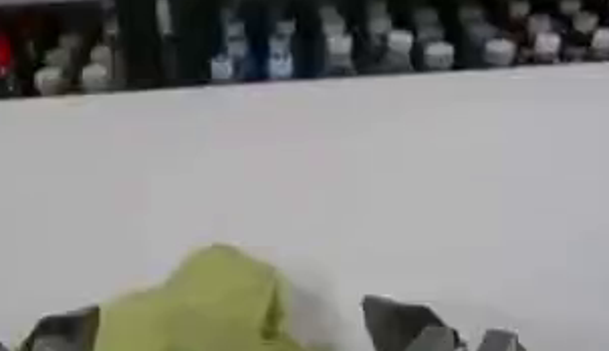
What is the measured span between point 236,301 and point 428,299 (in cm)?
7.1

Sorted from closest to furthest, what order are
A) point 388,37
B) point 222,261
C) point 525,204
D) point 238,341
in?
point 238,341 < point 222,261 < point 525,204 < point 388,37

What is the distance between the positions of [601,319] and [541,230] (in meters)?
0.05

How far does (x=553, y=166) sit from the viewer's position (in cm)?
32.9

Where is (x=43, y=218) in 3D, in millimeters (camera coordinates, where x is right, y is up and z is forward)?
(-121, -20, 297)

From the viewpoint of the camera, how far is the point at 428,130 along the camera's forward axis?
14.02 inches

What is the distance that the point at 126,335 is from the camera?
0.24 m

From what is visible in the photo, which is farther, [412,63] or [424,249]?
[412,63]

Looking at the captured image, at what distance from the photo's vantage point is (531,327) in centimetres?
24.5

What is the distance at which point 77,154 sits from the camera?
13.46 inches

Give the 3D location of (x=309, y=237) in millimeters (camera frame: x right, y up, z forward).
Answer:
(1, -26, 287)

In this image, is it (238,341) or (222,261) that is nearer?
(238,341)

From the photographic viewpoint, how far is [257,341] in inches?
9.28

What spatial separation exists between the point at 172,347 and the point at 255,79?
0.77 m

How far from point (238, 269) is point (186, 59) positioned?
66.4 centimetres

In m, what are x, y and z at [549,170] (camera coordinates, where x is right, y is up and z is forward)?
(0.112, 0.002, 0.326)

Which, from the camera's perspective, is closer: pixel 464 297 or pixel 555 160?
pixel 464 297

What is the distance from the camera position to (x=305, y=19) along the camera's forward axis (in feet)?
3.42

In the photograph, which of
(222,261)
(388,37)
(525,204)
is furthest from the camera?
(388,37)

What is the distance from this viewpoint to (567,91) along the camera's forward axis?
1.263 feet

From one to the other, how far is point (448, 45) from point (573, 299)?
0.73m

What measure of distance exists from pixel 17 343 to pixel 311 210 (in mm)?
135

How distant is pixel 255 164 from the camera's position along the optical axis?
33.3 cm
